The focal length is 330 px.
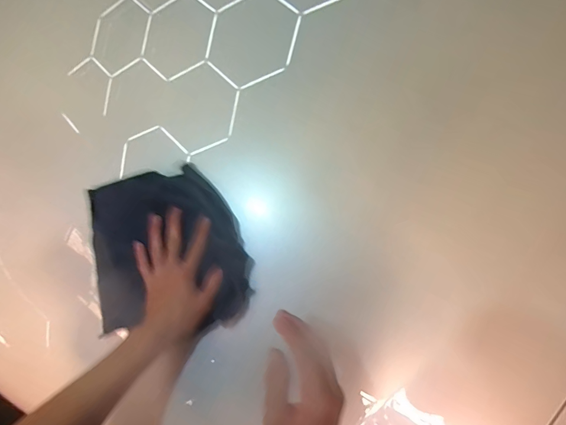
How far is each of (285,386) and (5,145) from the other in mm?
1496

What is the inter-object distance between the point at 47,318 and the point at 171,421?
713 millimetres

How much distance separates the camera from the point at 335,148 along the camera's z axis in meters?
1.59

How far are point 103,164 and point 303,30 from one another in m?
1.24

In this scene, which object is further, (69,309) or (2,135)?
(69,309)

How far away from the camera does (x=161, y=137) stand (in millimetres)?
1593

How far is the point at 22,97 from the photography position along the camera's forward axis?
127.3cm

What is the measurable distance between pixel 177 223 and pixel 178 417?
1.28 m

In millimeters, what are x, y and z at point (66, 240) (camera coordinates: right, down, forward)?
(-977, 124, 1506)

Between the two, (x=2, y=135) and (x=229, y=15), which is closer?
(x=2, y=135)

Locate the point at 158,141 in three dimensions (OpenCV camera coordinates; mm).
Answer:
(-594, -340, 1589)

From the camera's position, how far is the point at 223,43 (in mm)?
1808

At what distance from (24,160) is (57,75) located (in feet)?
1.23

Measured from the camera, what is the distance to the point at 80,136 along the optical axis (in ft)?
4.88

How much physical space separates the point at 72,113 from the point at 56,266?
2.230 ft

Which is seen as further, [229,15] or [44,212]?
[229,15]

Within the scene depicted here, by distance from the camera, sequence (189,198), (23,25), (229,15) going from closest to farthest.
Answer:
1. (189,198)
2. (23,25)
3. (229,15)

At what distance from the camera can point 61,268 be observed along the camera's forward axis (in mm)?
1509

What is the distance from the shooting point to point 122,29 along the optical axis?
1546 millimetres

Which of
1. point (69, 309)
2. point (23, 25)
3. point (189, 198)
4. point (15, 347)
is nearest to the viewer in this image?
point (189, 198)

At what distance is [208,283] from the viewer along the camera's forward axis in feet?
1.48

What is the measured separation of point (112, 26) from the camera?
1523 millimetres

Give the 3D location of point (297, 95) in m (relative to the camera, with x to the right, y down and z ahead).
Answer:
(0.071, -0.556, 1.587)
